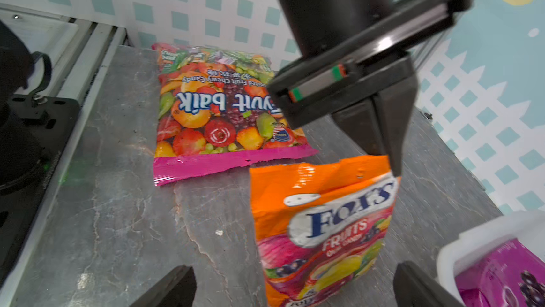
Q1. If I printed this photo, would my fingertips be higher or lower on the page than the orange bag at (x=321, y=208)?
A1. lower

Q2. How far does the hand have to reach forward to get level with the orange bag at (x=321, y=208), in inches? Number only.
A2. 1.8

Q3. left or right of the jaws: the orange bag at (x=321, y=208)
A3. right

